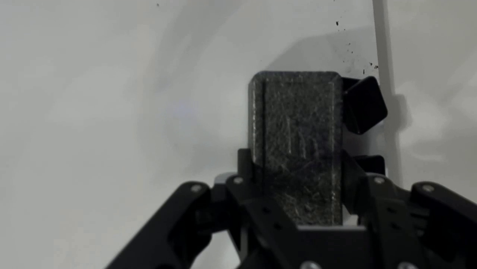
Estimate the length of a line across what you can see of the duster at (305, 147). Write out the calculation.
Real span ~ 5.1 cm
Edge pixels: (249, 147), (341, 148)
Span in the image = sqrt((341 - 249)**2 + (148 - 147)**2) = 92 px
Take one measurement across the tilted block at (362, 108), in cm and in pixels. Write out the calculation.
Real span ~ 3.4 cm
Edge pixels: (354, 81), (369, 128)
Span in the image = sqrt((369 - 354)**2 + (128 - 81)**2) = 49 px
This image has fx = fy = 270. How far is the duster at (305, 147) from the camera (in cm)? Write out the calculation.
Depth = focal length * real span / span in the image = 270 * 5.1 / 92 = 15.0 cm
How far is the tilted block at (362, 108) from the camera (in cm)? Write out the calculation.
Depth = focal length * real span / span in the image = 270 * 3.4 / 49 = 18.7 cm
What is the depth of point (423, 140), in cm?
28.6
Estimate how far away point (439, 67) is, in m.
0.292
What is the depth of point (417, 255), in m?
0.073
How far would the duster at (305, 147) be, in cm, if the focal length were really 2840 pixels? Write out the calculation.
Depth = focal length * real span / span in the image = 2840 * 5.1 / 92 = 157.4 cm
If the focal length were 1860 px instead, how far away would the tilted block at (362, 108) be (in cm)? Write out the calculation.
Depth = focal length * real span / span in the image = 1860 * 3.4 / 49 = 129.1 cm
